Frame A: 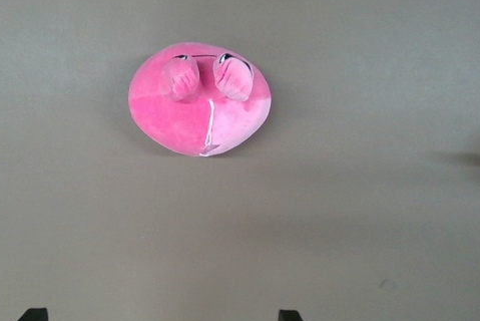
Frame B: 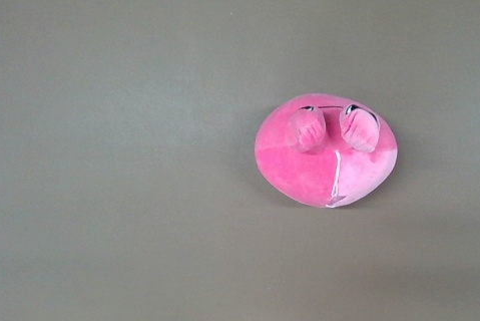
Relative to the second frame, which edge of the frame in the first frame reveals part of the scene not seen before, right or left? Right
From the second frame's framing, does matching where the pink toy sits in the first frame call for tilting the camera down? Yes
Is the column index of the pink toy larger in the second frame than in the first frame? Yes
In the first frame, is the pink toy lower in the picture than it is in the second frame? No
